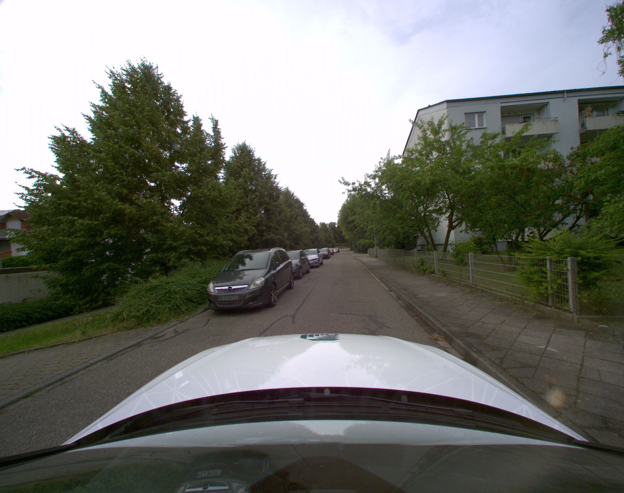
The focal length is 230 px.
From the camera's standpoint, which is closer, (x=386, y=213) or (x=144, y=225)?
(x=144, y=225)

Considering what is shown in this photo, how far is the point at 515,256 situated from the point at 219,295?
22.0 feet

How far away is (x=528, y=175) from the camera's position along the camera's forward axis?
7.32 metres

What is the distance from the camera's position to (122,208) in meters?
7.64

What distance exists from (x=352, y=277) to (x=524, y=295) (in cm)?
727

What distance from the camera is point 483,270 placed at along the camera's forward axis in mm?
6072

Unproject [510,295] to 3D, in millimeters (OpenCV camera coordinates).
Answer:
(4236, 1086, 5106)

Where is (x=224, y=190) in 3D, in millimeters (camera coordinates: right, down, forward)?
(-3835, -2245, 9763)

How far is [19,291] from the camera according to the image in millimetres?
10813

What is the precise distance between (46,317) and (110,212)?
7773mm

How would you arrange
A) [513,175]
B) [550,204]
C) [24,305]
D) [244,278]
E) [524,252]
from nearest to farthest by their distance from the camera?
[524,252] < [244,278] < [550,204] < [513,175] < [24,305]

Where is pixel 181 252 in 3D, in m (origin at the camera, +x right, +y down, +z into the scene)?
(-5.03, 0.27, 8.71)

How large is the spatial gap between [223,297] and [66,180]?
749cm

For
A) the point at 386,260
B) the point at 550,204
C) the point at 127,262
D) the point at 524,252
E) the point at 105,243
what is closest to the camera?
the point at 524,252

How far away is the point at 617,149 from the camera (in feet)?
9.41

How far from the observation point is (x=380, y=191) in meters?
12.6

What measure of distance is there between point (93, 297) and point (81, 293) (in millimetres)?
461

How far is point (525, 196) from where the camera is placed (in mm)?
7107

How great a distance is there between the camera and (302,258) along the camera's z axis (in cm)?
1267

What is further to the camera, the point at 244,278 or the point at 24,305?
the point at 24,305

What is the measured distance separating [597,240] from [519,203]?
13.3 feet

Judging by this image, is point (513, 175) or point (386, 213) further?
point (386, 213)

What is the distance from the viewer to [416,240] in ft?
73.0
